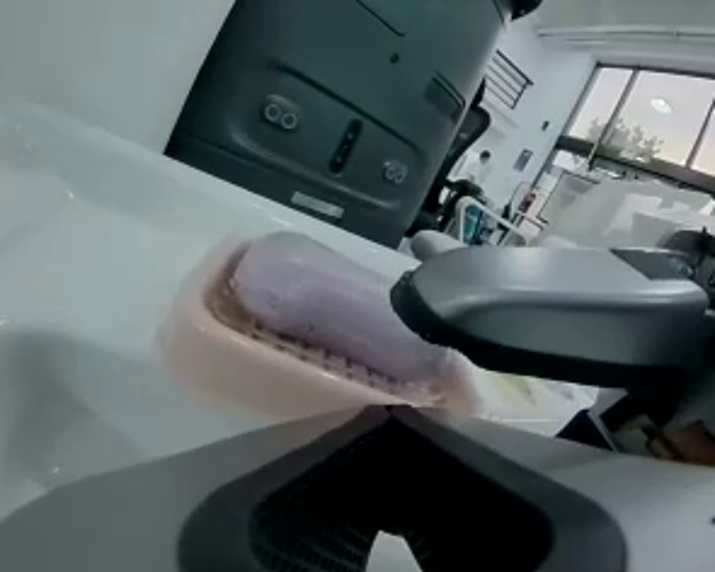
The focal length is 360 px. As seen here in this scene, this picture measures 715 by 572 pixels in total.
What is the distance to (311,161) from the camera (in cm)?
51.3

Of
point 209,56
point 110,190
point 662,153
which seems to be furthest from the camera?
point 662,153

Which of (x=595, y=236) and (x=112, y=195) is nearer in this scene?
(x=112, y=195)

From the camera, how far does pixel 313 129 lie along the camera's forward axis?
0.486 meters

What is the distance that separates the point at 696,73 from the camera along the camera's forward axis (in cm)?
339.8

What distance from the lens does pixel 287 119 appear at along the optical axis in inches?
18.13

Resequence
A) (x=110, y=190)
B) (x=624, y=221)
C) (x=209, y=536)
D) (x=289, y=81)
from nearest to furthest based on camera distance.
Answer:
(x=209, y=536), (x=110, y=190), (x=289, y=81), (x=624, y=221)

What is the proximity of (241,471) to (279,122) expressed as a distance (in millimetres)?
469

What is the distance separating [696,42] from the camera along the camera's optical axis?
9.911ft

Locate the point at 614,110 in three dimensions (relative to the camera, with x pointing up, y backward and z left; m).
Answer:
(2.678, -4.548, -4.094)

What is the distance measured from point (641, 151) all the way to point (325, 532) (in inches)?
237.52

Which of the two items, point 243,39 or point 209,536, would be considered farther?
point 243,39

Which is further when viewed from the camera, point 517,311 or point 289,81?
point 289,81

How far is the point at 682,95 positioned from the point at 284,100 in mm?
6118

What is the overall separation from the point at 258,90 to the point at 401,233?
39.4 cm

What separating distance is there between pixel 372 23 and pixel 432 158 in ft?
0.919

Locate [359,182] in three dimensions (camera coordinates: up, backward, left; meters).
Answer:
(0.168, -0.581, -0.003)

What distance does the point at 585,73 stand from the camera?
16.418ft

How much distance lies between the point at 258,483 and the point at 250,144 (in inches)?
18.28

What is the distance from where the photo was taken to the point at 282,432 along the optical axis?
96 mm

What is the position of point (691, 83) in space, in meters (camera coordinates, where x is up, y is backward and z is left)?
(2.698, -3.460, -4.768)

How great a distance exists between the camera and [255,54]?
39.5 cm

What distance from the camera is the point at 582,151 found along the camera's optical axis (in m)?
4.983
